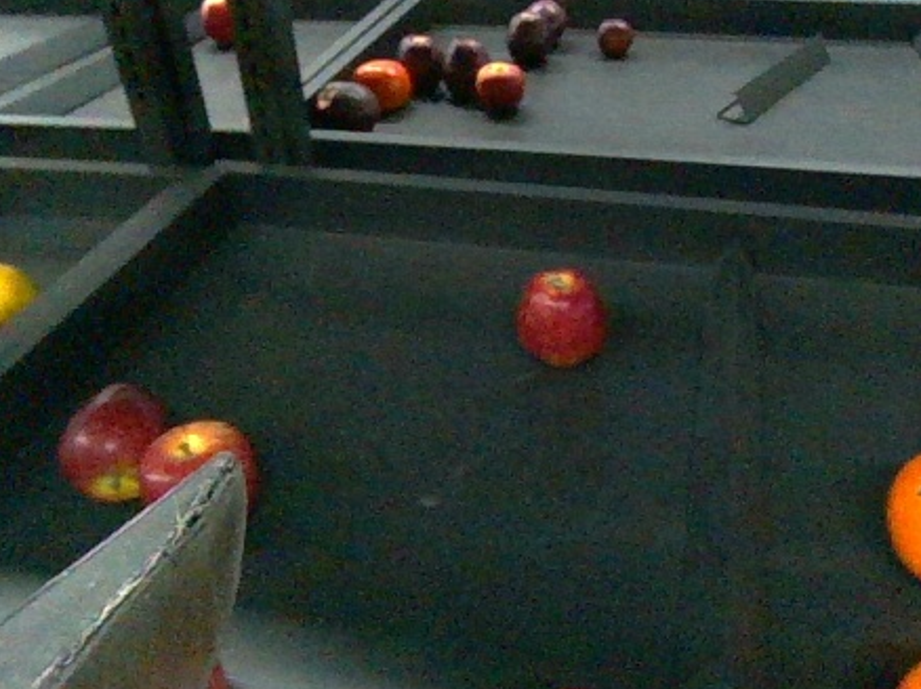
Edge to edge, the apples at (562, 316) spans 0.081 m.
